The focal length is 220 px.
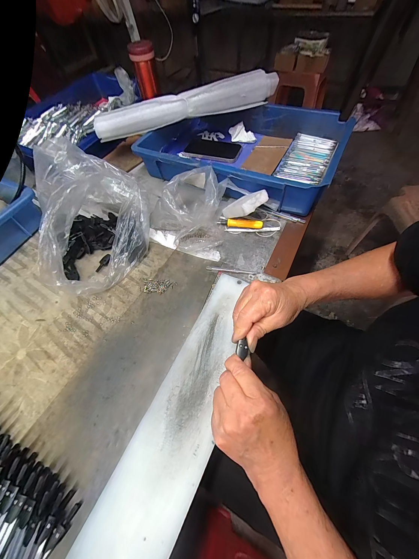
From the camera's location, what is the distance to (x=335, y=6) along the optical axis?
3.310 feet

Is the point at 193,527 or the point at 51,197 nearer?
the point at 51,197

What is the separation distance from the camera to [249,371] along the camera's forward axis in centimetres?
22.3

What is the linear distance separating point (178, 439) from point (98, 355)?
168mm

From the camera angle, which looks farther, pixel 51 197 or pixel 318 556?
pixel 51 197

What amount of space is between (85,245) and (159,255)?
0.150m

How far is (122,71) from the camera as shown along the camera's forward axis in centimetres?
57.8

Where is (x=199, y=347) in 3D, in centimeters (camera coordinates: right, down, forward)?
(-1.5, 10.0, 31.9)

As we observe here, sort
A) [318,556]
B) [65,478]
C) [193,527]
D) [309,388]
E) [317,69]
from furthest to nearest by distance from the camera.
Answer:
[317,69] > [193,527] > [309,388] > [65,478] > [318,556]

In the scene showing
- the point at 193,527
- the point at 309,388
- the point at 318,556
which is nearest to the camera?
the point at 318,556

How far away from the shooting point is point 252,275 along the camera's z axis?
1.259ft

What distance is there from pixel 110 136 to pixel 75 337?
0.442 metres

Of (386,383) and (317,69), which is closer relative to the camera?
(386,383)

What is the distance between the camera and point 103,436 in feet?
0.915

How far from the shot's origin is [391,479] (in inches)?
6.70

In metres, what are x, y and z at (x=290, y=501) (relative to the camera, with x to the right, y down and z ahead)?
(0.069, 0.190, 0.187)

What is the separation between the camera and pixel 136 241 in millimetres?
401

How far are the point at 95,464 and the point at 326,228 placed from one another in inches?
50.98

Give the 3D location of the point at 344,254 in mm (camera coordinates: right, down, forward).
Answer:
(679, -124, 1102)

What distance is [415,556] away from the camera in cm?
14.0

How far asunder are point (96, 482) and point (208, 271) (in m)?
0.316

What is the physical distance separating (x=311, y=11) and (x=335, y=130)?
1.149 meters

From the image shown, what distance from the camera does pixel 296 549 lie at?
18.1cm
